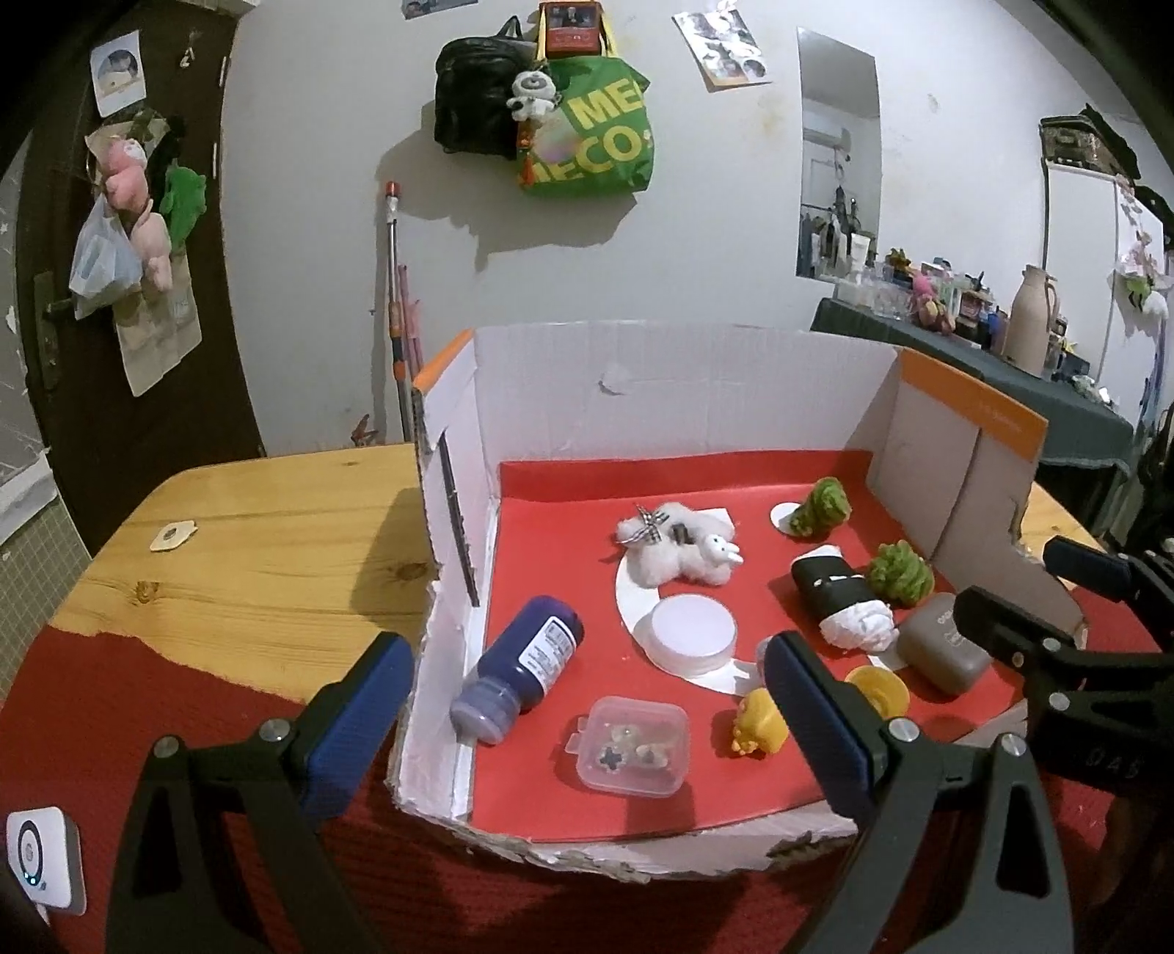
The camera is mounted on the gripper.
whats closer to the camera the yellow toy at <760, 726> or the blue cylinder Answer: yellow toy
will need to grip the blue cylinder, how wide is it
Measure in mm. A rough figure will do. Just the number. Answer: 26
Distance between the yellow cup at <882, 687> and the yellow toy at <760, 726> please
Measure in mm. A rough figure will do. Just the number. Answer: 62
